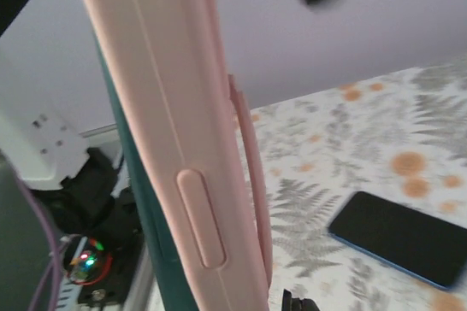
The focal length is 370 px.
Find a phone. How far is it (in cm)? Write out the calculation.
Location: (425, 245)
Edge pixels: (342, 207), (466, 264)
Size in the image = sqrt((466 - 342)^2 + (264 - 207)^2) = 136 px
True size: about 14.0 cm
Depth = focal length * true size / size in the image = 370 * 14.0 / 136 = 38.1 cm
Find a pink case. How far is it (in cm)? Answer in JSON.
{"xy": [153, 19], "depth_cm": 4.0}
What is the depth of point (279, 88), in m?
0.683
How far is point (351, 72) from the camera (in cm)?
65.0
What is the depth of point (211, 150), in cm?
4.9
